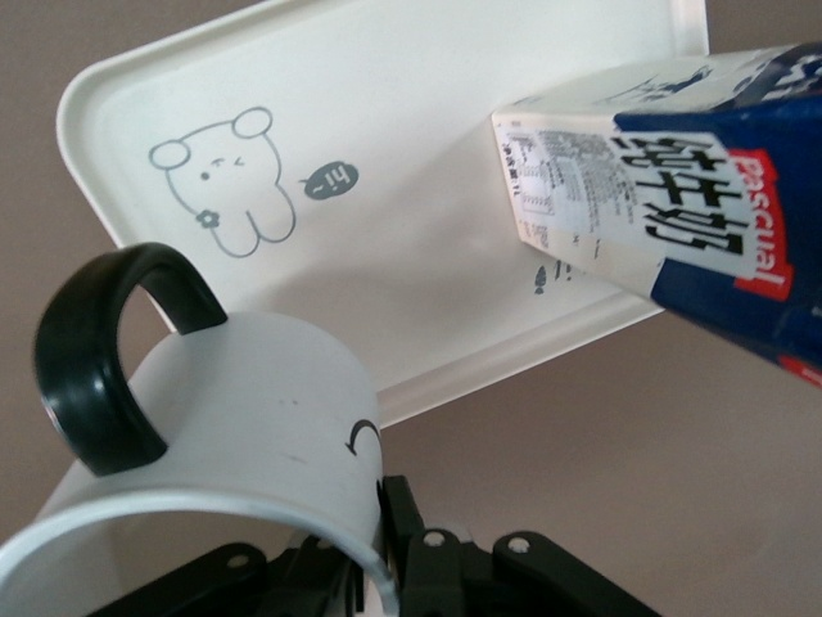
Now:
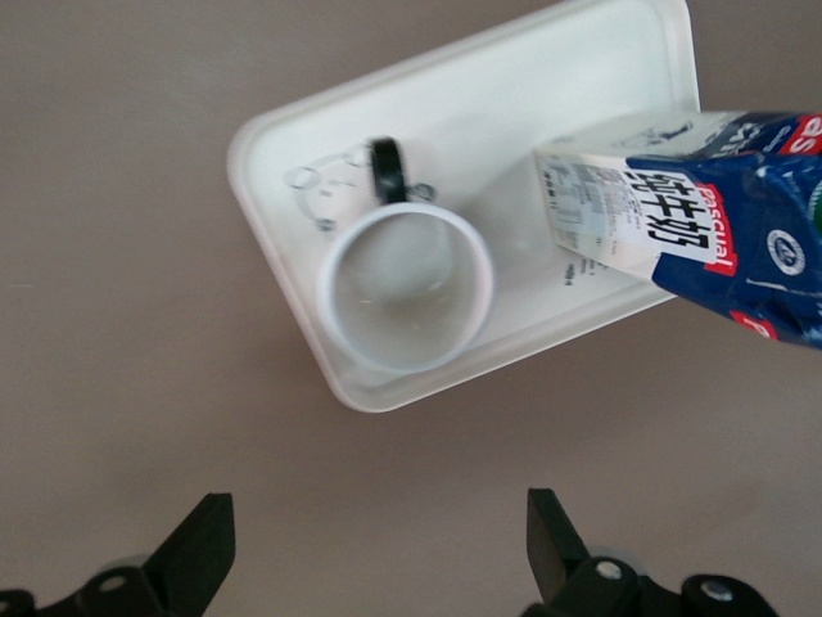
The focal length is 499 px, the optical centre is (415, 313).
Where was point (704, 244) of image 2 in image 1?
[736, 249]
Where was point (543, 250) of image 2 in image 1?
[506, 248]
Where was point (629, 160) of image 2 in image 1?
[622, 117]
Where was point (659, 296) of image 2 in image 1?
[650, 308]
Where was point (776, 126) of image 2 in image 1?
out of view
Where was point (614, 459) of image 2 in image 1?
[597, 500]
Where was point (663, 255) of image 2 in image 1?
[668, 262]
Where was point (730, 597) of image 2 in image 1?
on the gripper
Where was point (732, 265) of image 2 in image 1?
[784, 283]
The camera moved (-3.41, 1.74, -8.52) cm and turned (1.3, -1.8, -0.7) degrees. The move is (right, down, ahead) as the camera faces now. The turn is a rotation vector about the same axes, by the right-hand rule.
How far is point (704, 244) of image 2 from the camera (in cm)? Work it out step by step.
Match in image 1: (736, 249)
Lens distortion: small
Without the rotation = (736, 249) rotated by (-1.3, 1.8, 0.7) degrees = (758, 263)
Shift in x = 758 - 704 = 54 px
Pixels from centre = 758 - 415 = 343 px
Depth = (focal length × move right - pixels from centre × move ahead) / shift = (499 × (-3.41) - 343 × (-8.52)) / 54 = (-1701.59 - (-2922.36)) / 54 = 1220.77 / 54 = 22.6 cm
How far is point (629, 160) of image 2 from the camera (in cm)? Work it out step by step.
Match in image 1: (622, 117)
Lens distortion: small
Without the rotation = (622, 117) rotated by (-1.3, 1.8, 0.7) degrees = (641, 130)
Shift in y = 130 - 160 = -30 px
Pixels from centre = 130 - 313 = -183 px
Depth = (focal length × move down - pixels from centre × move ahead) / shift = (499 × 1.74 - (-183) × (-8.52)) / (-30) = (868.26 - 1559.16) / (-30) = -690.9 / (-30) = 23.0 cm
